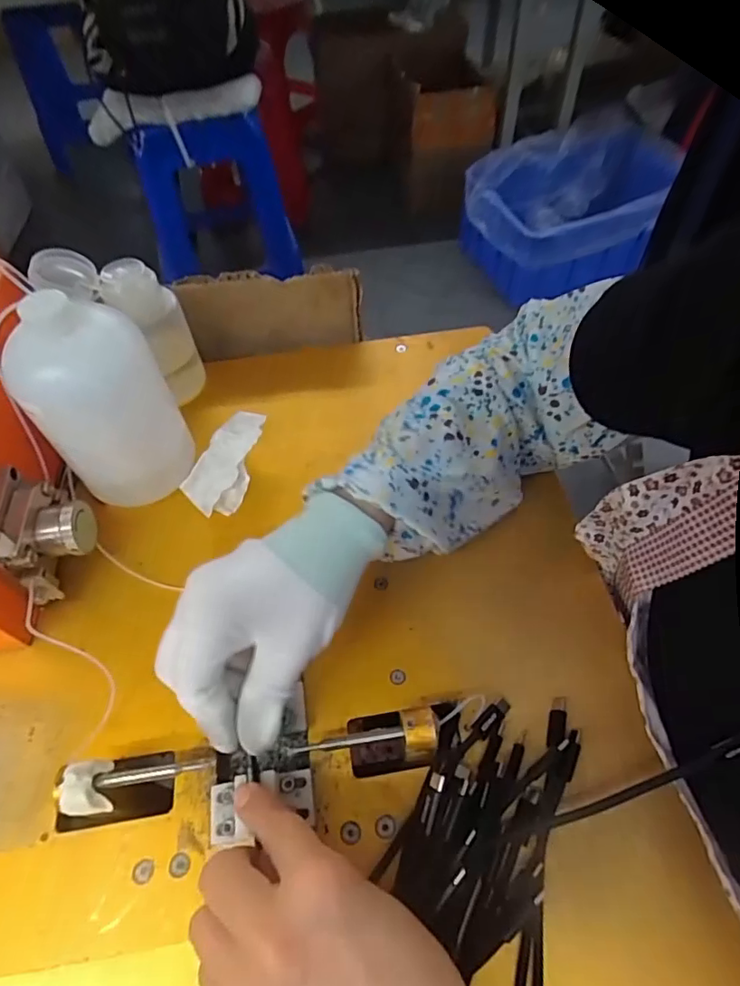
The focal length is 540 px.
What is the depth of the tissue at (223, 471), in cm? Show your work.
Edge pixels: (262, 414), (200, 512)
Physical size ≈ 8.5 cm
Apparent size = √((262 − 200)² + (512 − 414)²) = 116 px
Distance = focal length × physical size ÷ apparent size = 540 × 8.5 ÷ 116 = 39.6 cm
